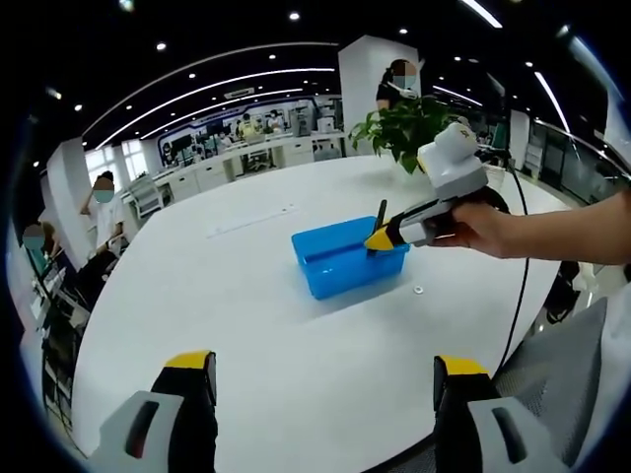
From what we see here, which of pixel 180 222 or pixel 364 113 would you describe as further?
pixel 364 113

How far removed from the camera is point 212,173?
2.01 m

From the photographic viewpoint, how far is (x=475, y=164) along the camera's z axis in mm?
155

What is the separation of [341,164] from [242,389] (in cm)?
99.8

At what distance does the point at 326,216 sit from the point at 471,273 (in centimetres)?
35.9

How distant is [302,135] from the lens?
2661 mm

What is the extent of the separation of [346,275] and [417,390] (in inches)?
7.15

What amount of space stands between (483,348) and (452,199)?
20.0 cm

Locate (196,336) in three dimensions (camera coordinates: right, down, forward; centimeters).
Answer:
(-20.0, 12.8, 25.8)

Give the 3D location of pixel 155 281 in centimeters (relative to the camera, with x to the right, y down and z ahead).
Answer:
(-40.9, 6.6, 37.1)

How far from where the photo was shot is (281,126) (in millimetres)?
4156

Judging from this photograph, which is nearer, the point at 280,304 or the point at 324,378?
the point at 324,378

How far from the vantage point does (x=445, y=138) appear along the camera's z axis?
16.1cm

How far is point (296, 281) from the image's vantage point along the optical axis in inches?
13.51

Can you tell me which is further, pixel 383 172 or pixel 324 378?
pixel 383 172

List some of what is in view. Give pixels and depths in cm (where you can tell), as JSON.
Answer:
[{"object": "potted plant", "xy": [404, 124], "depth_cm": 49.6}, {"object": "container", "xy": [346, 257]}]

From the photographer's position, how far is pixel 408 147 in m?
0.55

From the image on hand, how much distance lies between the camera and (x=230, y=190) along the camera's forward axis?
81.9cm
